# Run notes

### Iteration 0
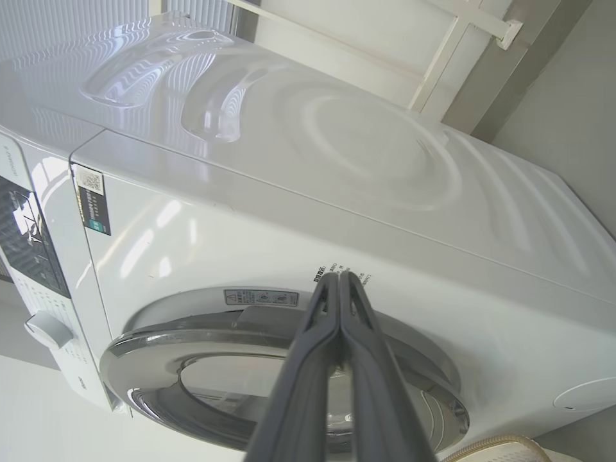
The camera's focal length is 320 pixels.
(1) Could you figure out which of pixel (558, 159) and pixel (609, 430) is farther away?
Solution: Pixel (558, 159).
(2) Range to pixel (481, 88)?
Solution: Roughly 87.4cm.
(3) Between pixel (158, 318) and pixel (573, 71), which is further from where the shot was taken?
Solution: Pixel (573, 71).

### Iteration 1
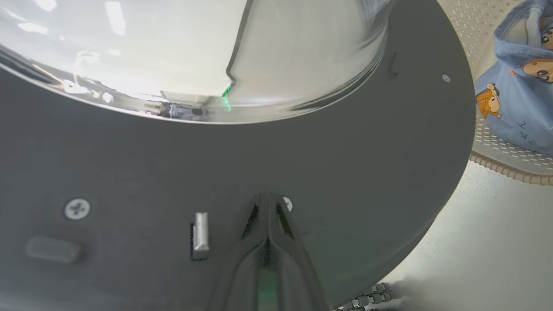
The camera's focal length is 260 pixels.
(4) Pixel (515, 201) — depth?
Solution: Roughly 39.8cm.
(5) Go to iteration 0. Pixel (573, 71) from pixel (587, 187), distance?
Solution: Roughly 31.6cm.
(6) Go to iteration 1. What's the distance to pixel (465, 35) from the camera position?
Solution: Roughly 39.8cm.
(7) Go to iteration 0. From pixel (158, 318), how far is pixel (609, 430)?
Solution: Roughly 62.1cm.
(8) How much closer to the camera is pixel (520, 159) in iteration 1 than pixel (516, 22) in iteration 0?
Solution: 51.2cm.
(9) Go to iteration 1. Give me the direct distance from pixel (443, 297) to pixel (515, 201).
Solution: Roughly 20.5cm.
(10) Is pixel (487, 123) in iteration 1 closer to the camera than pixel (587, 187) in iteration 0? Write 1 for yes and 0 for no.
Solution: 1
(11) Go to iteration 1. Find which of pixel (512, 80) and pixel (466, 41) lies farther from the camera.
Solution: Pixel (466, 41).
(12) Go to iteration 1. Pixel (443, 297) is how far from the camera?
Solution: Roughly 46.4cm.
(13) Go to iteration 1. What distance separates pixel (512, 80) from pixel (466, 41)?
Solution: Roughly 15.0cm.
